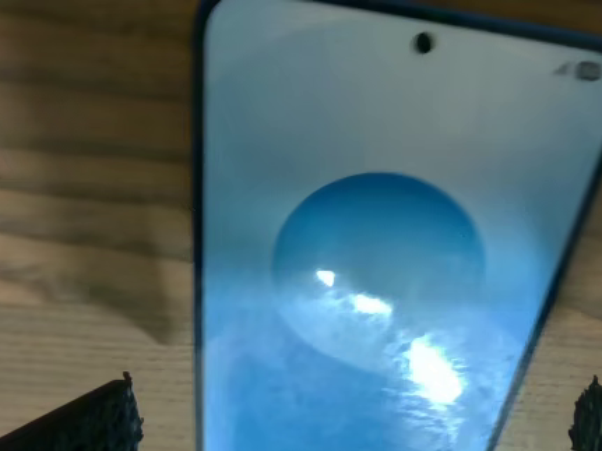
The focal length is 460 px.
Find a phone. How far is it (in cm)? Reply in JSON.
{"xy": [408, 126], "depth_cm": 8.2}
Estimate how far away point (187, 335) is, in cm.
10.8
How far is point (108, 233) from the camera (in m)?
0.10
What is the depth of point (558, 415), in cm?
12.2
